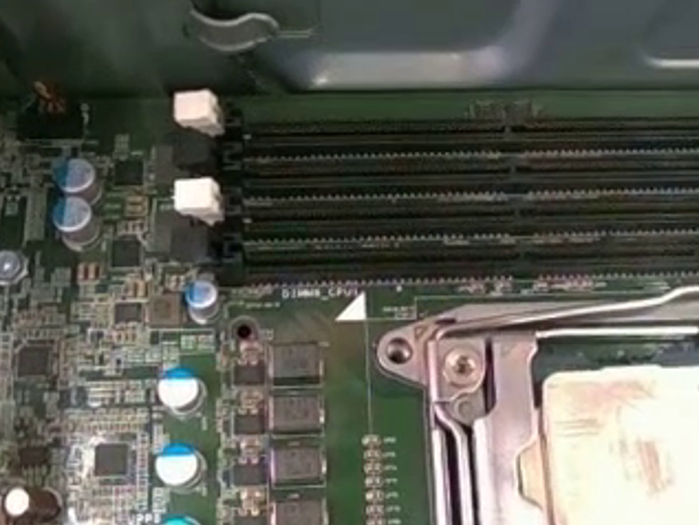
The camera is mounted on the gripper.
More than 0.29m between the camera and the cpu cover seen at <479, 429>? No.
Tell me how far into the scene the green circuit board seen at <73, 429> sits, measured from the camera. 0.176m.
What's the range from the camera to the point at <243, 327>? 0.184m.
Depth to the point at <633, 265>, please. 0.190m.
